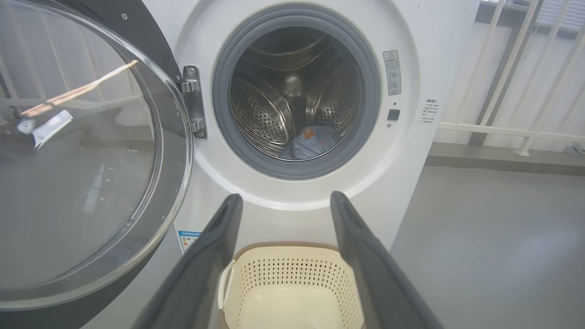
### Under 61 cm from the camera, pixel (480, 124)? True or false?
false

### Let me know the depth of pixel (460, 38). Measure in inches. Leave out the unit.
14.4

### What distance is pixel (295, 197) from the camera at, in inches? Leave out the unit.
21.1

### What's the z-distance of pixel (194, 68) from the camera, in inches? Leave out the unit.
15.4

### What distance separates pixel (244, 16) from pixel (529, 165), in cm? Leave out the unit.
170.7

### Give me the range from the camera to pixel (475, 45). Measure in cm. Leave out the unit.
112.2

